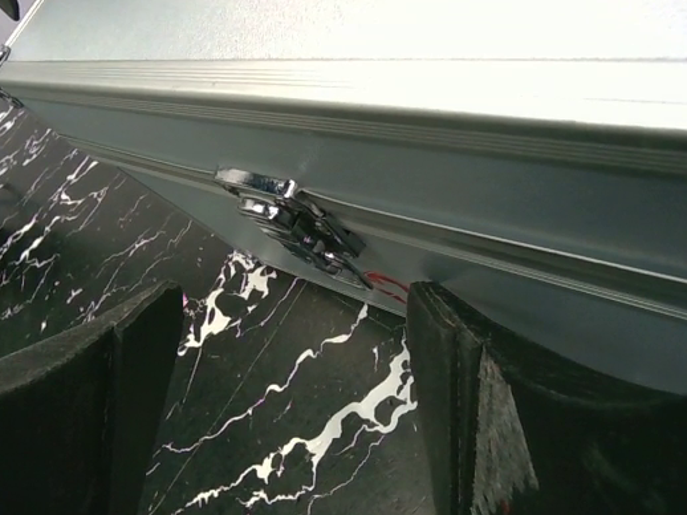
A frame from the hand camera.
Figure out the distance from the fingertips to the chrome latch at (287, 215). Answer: 23 millimeters
